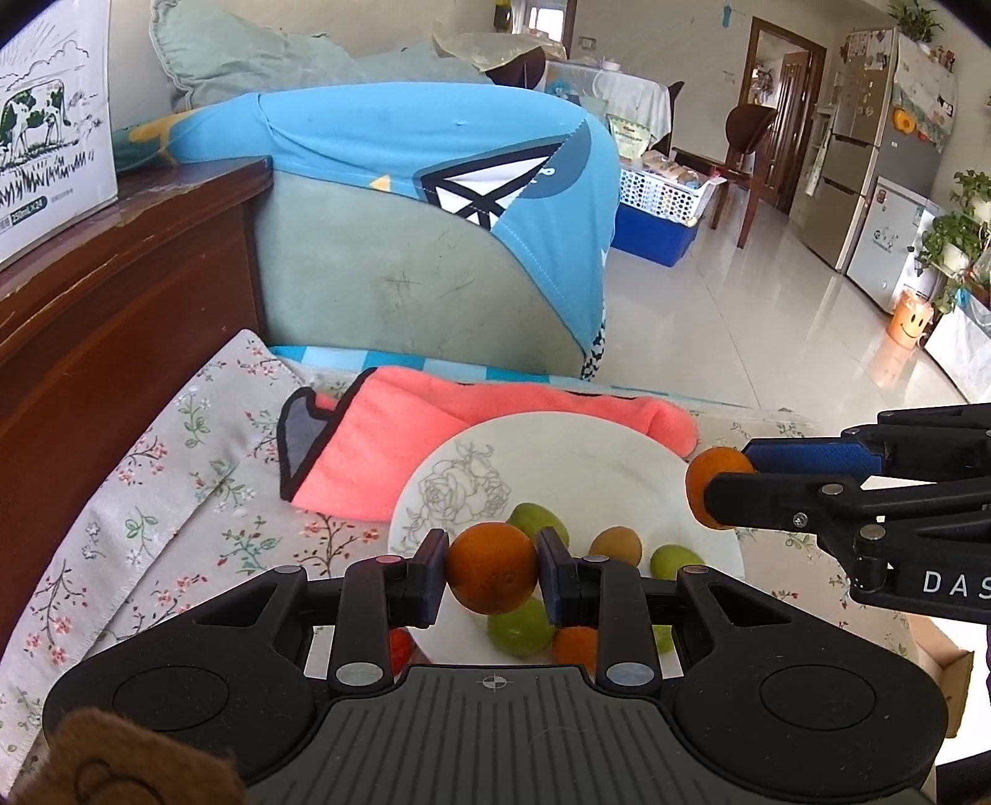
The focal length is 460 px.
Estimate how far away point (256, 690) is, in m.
0.051
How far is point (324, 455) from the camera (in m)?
0.264
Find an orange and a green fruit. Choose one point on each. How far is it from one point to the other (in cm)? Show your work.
Orange: pixel (493, 560), depth ≈ 13.2 cm
Green fruit: pixel (521, 633), depth ≈ 19.4 cm
Gap across the image ≈ 5.5 cm
Depth gap = 19.4 − 13.2 = 6.2 cm
Straight-line distance = √(gap across the image² + depth gap²) = √(5.5² + 6.2²) = 8.3 cm
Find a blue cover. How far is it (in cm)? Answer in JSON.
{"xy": [521, 163], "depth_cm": 30.0}
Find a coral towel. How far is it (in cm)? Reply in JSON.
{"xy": [349, 459], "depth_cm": 27.0}
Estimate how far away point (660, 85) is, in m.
1.777
